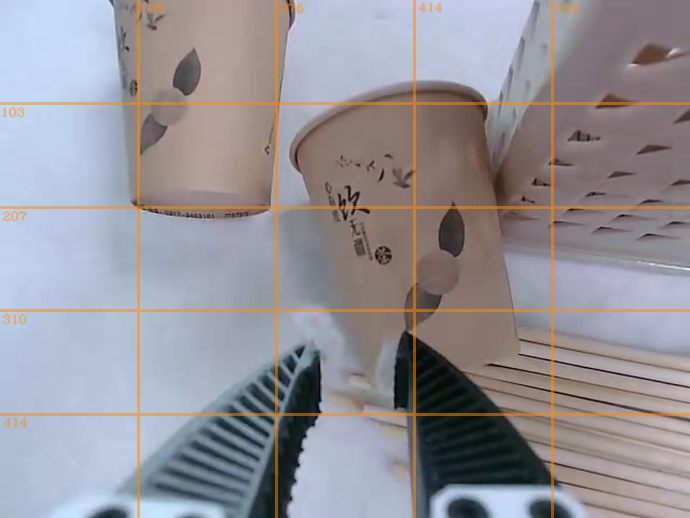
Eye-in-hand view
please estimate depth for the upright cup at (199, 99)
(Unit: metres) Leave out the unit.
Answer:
0.161
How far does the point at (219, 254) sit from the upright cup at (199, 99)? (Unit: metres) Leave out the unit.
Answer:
0.079
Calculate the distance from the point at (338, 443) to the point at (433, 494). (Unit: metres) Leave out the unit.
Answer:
0.123
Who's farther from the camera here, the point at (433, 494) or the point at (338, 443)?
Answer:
point at (338, 443)
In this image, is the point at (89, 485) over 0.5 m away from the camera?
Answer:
no
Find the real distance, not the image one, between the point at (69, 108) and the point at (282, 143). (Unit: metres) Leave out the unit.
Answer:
0.103
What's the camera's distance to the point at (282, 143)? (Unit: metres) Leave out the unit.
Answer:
0.226
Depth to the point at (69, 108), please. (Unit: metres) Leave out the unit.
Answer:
0.233
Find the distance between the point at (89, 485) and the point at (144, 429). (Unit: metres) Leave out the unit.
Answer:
0.034
